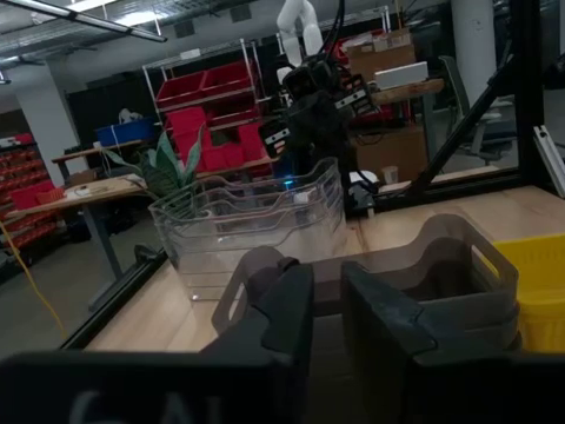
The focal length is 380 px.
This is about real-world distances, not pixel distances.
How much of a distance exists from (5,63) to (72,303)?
356.7 centimetres

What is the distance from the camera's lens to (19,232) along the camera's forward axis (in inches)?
152.52

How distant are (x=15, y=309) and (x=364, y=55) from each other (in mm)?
3201

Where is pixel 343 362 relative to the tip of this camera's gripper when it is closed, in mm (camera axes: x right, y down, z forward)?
(24, 75, 130)

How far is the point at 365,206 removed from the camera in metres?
0.77

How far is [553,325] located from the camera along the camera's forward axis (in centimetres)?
25.5

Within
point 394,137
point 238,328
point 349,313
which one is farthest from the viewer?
point 394,137

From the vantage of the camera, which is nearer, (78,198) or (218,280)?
(218,280)

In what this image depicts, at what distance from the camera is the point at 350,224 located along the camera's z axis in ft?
2.41

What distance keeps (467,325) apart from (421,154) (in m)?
2.40

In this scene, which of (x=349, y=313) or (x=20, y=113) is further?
(x=20, y=113)

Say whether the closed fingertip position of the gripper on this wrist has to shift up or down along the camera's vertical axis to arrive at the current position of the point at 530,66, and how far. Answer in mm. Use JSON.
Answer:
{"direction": "up", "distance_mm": 279}

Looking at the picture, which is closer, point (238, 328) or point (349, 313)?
point (238, 328)

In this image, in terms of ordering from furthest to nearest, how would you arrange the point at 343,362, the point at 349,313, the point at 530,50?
the point at 530,50, the point at 343,362, the point at 349,313

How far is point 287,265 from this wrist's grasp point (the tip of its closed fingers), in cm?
26.3

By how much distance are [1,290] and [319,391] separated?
422.0 centimetres

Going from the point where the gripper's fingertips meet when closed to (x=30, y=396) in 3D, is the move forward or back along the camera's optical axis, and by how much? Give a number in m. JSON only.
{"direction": "back", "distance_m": 0.074}

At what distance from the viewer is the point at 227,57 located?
468.5 cm

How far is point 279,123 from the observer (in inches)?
23.68

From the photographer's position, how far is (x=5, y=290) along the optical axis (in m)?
3.51

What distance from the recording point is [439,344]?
6.1 centimetres

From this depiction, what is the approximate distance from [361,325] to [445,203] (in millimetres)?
714

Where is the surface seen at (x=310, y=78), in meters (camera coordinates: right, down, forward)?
(0.042, -0.203, 0.578)

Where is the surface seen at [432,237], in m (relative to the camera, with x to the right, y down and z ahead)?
(0.136, 0.023, 0.340)

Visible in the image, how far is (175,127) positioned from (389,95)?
1433mm

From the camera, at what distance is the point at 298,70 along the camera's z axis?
1.905 ft

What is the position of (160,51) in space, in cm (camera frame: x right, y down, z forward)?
(-148.3, -196.2, 471.3)
